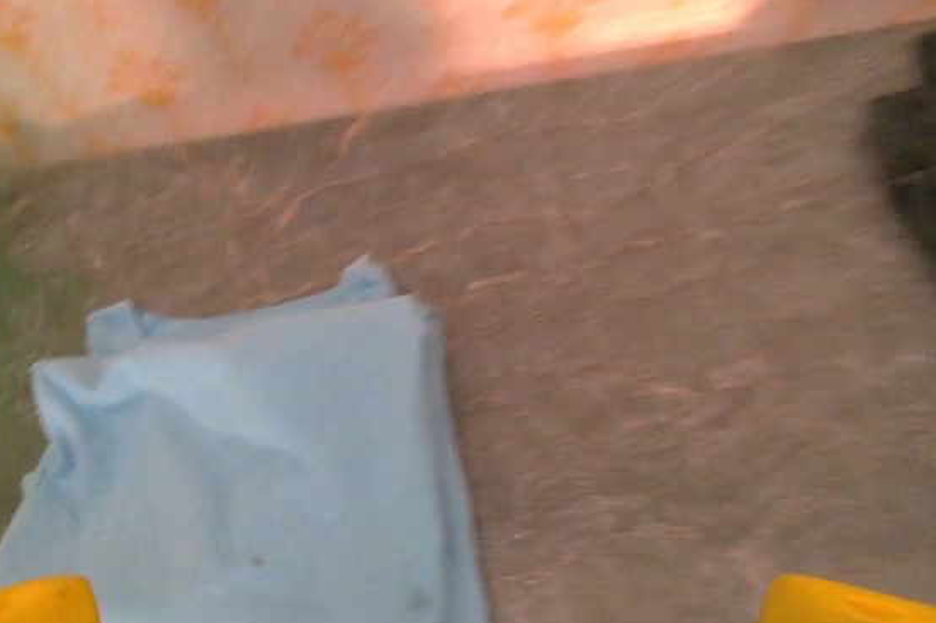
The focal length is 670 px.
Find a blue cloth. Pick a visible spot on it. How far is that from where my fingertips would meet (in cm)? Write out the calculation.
Where the fingertips would meet: pixel (429, 607), depth ≈ 9.3 cm
Blue cloth: pixel (247, 477), depth ≈ 29.9 cm
Ahead = object depth − fingertip depth = 29.9 − 9.3 = 20.6 cm
Right of the fingertips ≈ -8.1 cm
Down from the fingertips ≈ 1.9 cm
Distance = √(ahead² + right² + down²) = √(20.6² + (-8.1)² + 1.9²) = 22.2 cm
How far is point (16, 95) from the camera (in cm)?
48.2
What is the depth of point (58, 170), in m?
0.505
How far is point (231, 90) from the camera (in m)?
0.467
